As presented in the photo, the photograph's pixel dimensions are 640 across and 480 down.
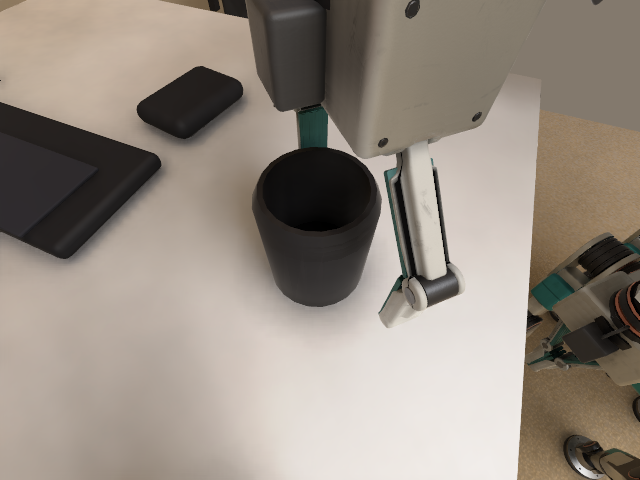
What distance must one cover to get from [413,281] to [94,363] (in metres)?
0.267

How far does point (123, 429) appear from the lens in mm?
232

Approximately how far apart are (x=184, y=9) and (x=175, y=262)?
0.597m

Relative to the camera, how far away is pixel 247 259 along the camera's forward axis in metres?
0.312

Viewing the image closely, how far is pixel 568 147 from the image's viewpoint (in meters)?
1.516

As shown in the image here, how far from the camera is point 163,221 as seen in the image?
13.27 inches

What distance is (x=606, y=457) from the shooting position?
0.701 metres

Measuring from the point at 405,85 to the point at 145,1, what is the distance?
81.1cm

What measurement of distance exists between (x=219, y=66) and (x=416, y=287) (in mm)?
521

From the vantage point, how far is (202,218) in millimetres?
340

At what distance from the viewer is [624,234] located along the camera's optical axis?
1.234 metres

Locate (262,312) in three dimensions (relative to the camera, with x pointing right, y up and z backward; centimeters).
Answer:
(-5.2, -6.5, -28.2)

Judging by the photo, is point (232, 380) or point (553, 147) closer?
point (232, 380)

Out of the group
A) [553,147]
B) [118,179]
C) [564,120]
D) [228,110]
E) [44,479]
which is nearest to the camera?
[44,479]

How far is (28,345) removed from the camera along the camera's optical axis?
26.5 cm

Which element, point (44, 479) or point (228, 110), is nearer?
point (44, 479)

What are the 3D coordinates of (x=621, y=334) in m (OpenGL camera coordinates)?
(0.302, -0.095, -0.312)

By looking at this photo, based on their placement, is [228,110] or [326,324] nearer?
[326,324]

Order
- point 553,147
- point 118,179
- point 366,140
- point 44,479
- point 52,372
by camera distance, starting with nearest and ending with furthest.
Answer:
point 366,140
point 44,479
point 52,372
point 118,179
point 553,147

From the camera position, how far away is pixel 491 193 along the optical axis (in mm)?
362

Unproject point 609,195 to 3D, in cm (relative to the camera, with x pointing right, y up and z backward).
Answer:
(124.8, 19.2, -134.7)

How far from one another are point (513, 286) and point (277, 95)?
28.5 cm

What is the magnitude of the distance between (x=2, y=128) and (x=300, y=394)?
0.480 m
